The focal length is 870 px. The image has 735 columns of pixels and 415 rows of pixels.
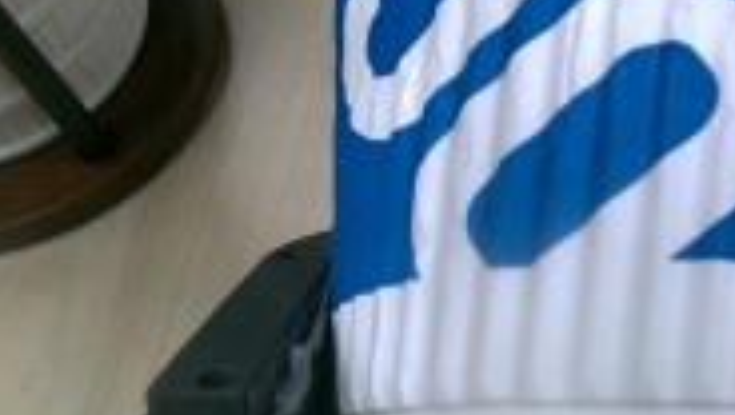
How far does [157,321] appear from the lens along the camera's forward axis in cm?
19.5

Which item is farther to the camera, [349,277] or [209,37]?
[209,37]

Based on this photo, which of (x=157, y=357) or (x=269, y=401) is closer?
(x=269, y=401)

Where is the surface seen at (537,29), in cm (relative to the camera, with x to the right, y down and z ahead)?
(1.3, -1.3, 6.3)

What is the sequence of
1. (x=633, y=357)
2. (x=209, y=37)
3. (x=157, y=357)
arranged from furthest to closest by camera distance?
(x=209, y=37), (x=157, y=357), (x=633, y=357)

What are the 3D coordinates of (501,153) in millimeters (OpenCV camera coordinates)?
(10, -4, 64)

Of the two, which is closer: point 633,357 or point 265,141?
point 633,357

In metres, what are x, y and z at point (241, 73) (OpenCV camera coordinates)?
(-0.029, -0.032, 0.221)

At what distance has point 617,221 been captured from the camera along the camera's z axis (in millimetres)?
61

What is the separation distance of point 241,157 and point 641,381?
16.0cm

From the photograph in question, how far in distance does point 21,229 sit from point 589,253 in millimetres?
162

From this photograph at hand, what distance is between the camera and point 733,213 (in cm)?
5.9

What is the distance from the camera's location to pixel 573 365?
0.199 ft

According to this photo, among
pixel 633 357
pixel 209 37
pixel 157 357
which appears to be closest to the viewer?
pixel 633 357

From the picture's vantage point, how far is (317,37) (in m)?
0.224

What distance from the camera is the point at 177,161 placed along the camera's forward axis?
0.211 metres

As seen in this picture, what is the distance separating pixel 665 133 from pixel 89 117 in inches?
5.99

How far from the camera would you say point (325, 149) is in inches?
8.25

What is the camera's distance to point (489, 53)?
6.5 centimetres

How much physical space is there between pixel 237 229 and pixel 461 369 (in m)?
0.143

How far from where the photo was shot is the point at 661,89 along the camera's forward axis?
6.0 centimetres
